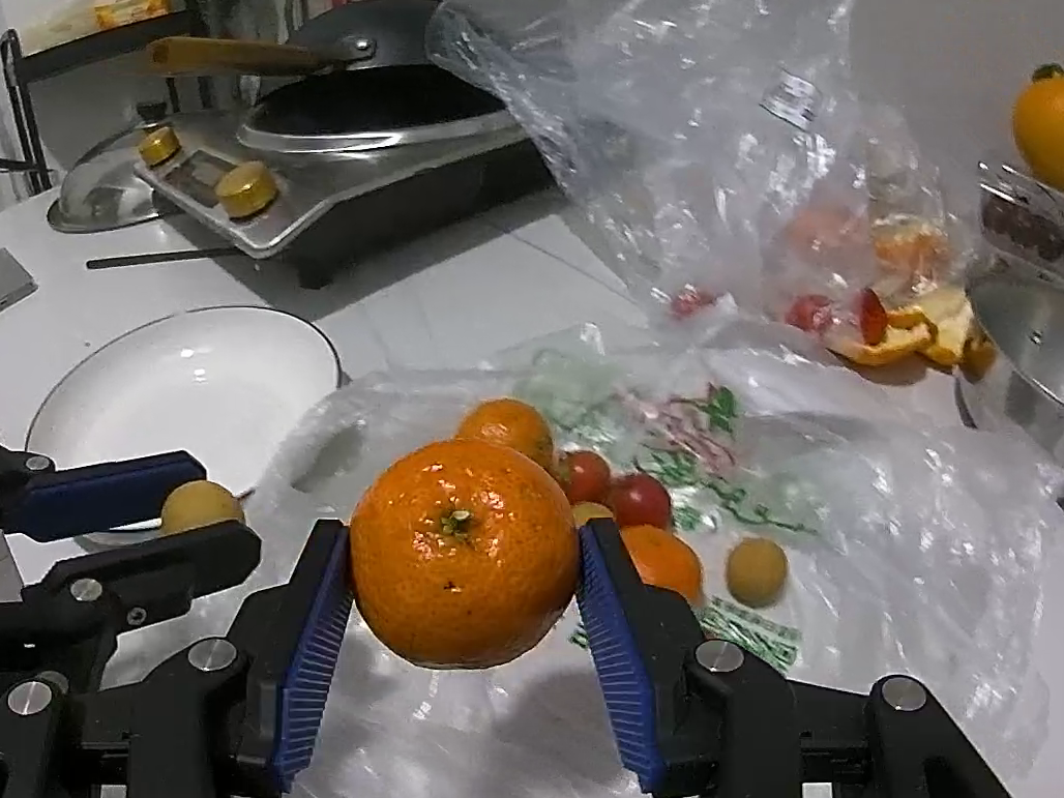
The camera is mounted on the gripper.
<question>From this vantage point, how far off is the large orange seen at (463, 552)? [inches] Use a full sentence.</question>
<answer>Relative to the camera, the large orange seen at (463, 552) sits at a depth of 3.9 in.</answer>
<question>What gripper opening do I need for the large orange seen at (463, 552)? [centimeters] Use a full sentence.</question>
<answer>The estimated width of the large orange seen at (463, 552) is 3.9 cm.</answer>
